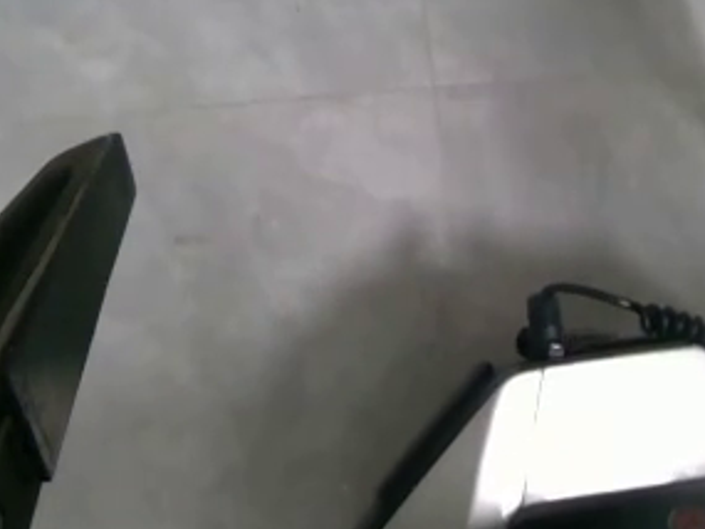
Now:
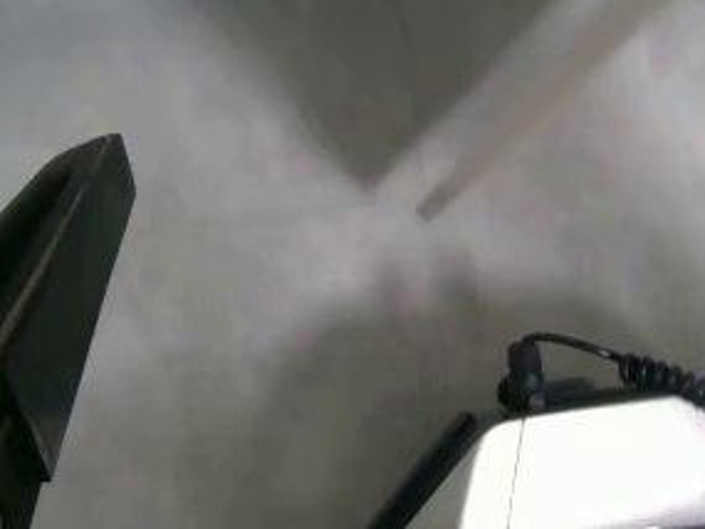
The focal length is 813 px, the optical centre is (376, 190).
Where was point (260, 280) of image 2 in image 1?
[271, 161]
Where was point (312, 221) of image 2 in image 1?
[322, 102]
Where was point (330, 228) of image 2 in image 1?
[339, 109]
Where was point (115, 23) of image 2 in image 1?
out of view
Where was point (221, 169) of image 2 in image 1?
[230, 51]
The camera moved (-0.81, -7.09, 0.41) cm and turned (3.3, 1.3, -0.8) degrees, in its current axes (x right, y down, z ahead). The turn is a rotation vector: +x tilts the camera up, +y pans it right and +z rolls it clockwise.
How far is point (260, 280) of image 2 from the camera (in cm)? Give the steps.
In image 1: (271, 161)
Lens distortion: small
Corrected for the turn = (271, 161) rotated by (-3.3, -1.3, 0.8) degrees = (252, 206)
Disparity in y = 206 - 280 = -74 px
Pixels from centre = 206 - 190 = 16 px
Depth = (focal length * move down - pixels from centre * move ahead) / disparity = (813 * (-7.09) - 16 * 0.41) / (-74) = (-5764.17 - 6.56) / (-74) = -5770.73 / (-74) = 78.0 cm
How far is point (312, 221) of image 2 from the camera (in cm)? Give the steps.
In image 1: (322, 102)
Lens distortion: small
Corrected for the turn = (322, 102) rotated by (-3.3, -1.3, 0.8) degrees = (305, 148)
Disparity in y = 148 - 221 = -73 px
Pixels from centre = 148 - 190 = -42 px
Depth = (focal length * move down - pixels from centre * move ahead) / disparity = (813 * (-7.09) - (-42) * 0.41) / (-73) = (-5764.17 - (-17.22)) / (-73) = -5746.95 / (-73) = 78.7 cm
